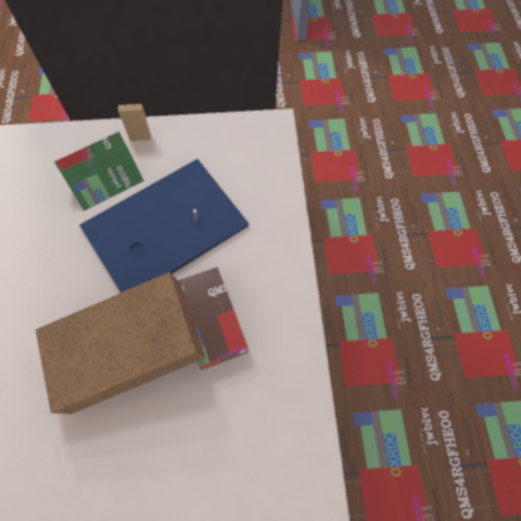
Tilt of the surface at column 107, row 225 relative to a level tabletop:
0 degrees
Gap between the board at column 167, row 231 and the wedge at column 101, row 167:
1.8 cm
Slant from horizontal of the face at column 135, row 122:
90 degrees
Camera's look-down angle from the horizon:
66 degrees
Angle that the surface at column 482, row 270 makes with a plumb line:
90 degrees
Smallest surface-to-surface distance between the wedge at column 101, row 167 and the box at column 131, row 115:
3.7 cm
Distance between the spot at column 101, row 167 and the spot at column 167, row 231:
14.4 cm
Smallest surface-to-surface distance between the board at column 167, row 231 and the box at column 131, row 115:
8.3 cm
